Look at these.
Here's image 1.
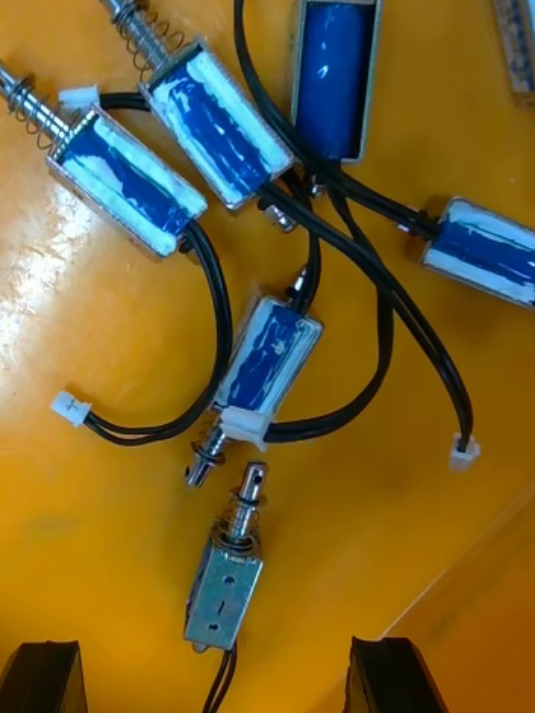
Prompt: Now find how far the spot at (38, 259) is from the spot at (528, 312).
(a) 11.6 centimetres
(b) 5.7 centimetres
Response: (a)

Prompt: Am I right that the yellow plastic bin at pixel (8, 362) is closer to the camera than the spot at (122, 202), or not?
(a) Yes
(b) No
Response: (b)

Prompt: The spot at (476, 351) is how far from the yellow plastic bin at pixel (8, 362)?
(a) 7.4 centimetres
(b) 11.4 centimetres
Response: (b)

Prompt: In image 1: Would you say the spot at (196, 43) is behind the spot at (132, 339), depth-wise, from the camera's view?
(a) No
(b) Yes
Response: (a)

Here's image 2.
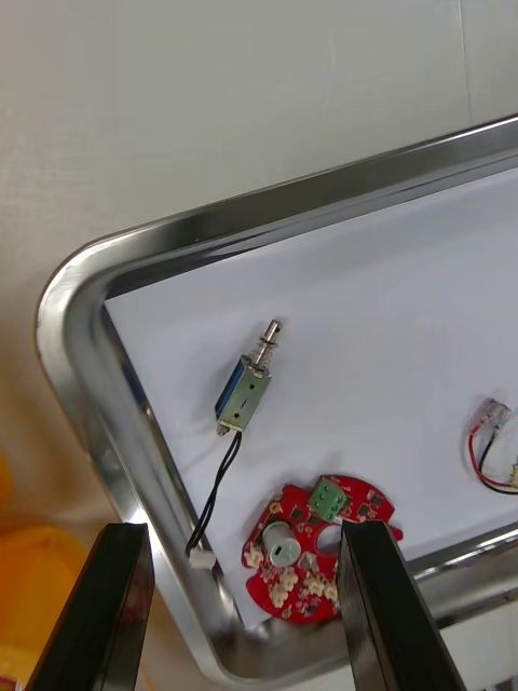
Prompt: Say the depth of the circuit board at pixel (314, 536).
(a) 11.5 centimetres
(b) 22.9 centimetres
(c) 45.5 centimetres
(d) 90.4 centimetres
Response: (b)

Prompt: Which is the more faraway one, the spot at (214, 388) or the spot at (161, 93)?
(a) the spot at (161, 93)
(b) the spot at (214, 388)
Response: (b)

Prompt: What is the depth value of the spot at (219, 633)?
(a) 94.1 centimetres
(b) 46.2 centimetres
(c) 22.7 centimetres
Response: (c)

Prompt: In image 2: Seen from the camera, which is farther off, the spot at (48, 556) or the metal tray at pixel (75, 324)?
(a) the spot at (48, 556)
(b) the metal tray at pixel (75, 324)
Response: (a)

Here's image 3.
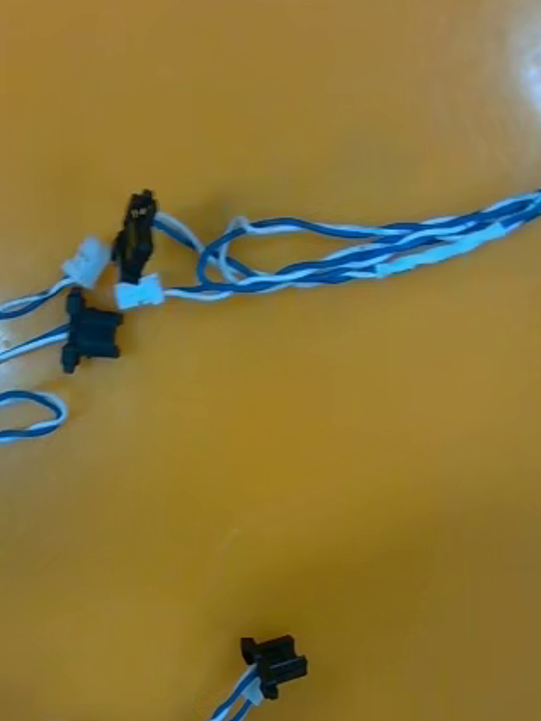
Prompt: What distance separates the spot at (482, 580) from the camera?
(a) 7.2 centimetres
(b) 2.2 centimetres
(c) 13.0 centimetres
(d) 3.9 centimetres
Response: (c)

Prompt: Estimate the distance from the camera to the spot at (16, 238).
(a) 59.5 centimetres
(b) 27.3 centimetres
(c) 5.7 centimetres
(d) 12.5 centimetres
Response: (d)

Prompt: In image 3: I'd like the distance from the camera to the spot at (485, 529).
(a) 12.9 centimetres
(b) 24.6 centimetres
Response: (a)

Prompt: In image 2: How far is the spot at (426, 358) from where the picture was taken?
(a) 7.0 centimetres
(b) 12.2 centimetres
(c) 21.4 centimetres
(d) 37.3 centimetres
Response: (c)

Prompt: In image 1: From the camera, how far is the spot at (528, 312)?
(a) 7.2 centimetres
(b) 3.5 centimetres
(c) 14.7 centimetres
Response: (c)

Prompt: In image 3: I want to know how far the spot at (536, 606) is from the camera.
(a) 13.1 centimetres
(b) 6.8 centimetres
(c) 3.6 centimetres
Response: (a)

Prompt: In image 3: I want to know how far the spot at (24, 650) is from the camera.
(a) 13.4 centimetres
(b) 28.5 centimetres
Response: (a)

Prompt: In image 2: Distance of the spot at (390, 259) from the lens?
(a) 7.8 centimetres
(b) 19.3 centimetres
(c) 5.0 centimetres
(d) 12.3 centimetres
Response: (b)

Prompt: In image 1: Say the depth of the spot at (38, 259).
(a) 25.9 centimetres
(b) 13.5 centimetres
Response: (b)

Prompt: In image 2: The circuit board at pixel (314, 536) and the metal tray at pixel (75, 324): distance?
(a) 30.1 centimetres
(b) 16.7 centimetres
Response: (b)

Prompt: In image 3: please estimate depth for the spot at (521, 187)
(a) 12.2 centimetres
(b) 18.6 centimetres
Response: (a)

